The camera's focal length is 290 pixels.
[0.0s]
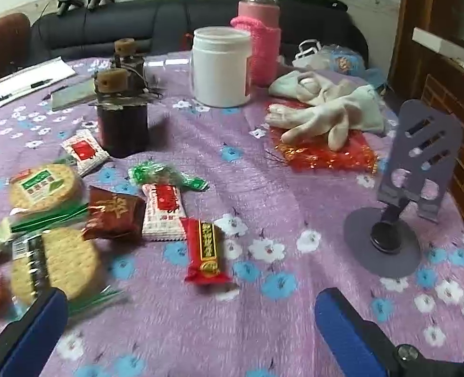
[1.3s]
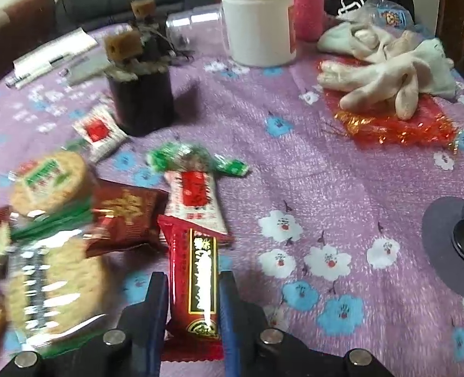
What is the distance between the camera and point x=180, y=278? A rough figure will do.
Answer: Its depth is about 111 mm.
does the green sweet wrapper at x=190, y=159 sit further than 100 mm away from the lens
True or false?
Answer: True.
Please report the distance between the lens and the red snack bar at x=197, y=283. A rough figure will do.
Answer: I'd estimate 111 mm.
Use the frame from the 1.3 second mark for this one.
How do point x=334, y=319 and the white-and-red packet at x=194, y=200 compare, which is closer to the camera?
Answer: Should be point x=334, y=319.
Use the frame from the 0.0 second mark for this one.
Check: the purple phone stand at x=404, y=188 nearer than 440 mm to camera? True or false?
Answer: True.
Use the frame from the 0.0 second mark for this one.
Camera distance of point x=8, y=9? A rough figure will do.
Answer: About 1277 mm.
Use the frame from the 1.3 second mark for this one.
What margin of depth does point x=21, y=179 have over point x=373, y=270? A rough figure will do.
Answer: Just about 61 mm.
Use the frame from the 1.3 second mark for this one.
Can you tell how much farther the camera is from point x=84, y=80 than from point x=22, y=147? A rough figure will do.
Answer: My estimate is 101 mm.
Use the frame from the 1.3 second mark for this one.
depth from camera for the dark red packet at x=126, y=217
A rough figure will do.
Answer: I'd estimate 163 mm.
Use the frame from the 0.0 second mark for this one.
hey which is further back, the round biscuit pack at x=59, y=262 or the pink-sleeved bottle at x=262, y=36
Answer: The pink-sleeved bottle, I'd say.
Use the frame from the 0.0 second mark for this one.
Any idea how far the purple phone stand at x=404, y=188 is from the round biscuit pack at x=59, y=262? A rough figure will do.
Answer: Roughly 268 mm.
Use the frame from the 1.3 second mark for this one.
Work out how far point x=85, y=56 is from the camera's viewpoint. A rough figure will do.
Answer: I'd say 462 mm.
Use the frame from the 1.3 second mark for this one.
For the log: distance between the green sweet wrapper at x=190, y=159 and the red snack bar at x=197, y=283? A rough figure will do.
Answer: Best guess: 109 mm.
